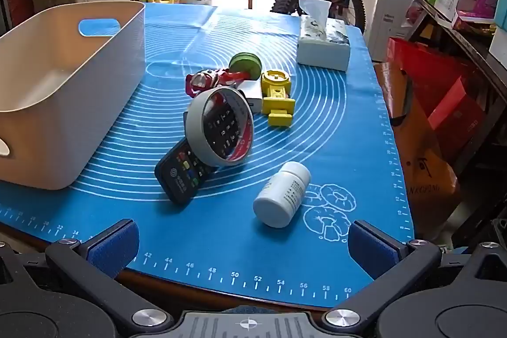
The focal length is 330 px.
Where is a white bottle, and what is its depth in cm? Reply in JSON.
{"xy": [280, 198], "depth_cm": 28.3}
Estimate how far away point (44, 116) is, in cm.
24.7
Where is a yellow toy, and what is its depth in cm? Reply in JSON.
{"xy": [275, 83], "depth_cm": 45.6}
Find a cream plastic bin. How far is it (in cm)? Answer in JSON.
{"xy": [31, 107], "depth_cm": 23.2}
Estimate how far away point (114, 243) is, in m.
0.107
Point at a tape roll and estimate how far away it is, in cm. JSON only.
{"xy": [202, 103], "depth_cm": 31.8}
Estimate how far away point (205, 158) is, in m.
0.325
